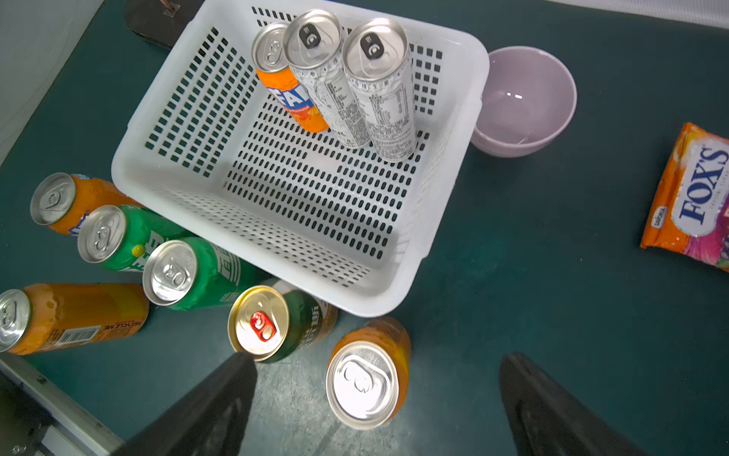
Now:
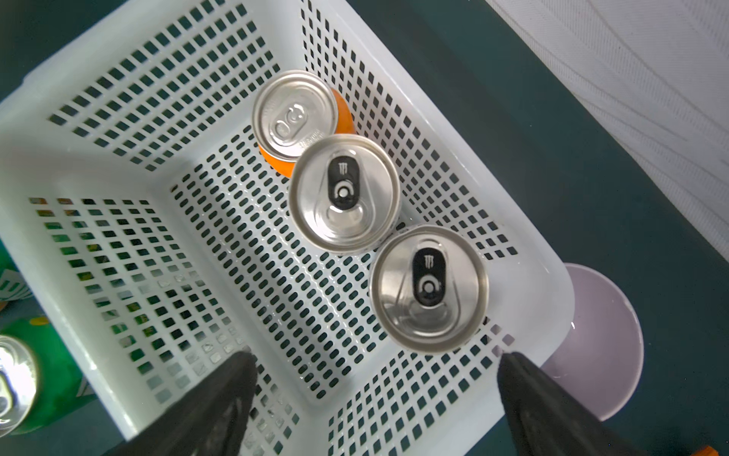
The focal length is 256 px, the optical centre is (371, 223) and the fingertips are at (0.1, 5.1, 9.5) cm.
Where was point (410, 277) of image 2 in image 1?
[362, 51]
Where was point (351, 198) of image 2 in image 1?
[316, 39]
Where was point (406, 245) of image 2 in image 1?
[355, 42]
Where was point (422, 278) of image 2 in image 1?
[369, 48]
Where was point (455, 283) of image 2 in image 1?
[387, 41]
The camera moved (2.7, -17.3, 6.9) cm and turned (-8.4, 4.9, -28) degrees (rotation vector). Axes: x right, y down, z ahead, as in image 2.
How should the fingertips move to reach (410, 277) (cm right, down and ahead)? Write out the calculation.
In image 1: (362, 51)
Lens distortion: small, but non-square pixels can throw off triangulation
Depth ≈ 12.1 cm
Right of the camera ≈ 1.8 cm
Down from the camera ≈ 2.4 cm
From the fingertips = (right, down, depth) - fingertips = (1.8, 2.4, 12.1) - (0.1, 5.1, 9.5) = (1.7, -2.7, 2.6) cm
Would the fingertips close on that exact spot? no
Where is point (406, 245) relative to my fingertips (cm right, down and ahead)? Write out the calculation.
In image 1: (355, 42)
Lens distortion: small, but non-square pixels can throw off triangulation
Depth ≈ 12.2 cm
Right of the camera = (x - centre x) × depth / focal length = (406 - 371) × 12.2 / 256 = 1.7 cm
Down from the camera = (y - centre y) × depth / focal length = (245 - 223) × 12.2 / 256 = 1.0 cm
From the fingertips = (right, down, depth) - fingertips = (1.7, 1.0, 12.2) - (0.1, 5.1, 9.5) = (1.6, -4.1, 2.7) cm
Would the fingertips close on that exact spot? no
